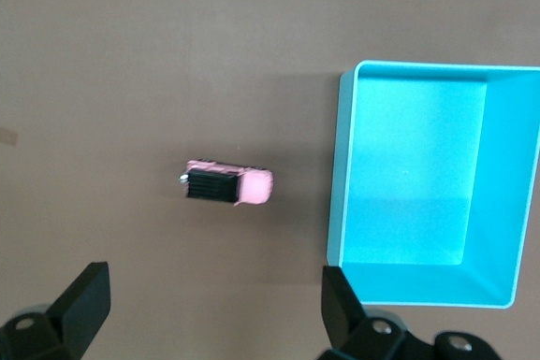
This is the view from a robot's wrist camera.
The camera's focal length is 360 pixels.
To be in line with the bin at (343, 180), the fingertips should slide 147 mm right.
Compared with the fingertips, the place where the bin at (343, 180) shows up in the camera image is higher.
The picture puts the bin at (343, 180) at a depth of 477 mm.
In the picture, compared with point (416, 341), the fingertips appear higher.
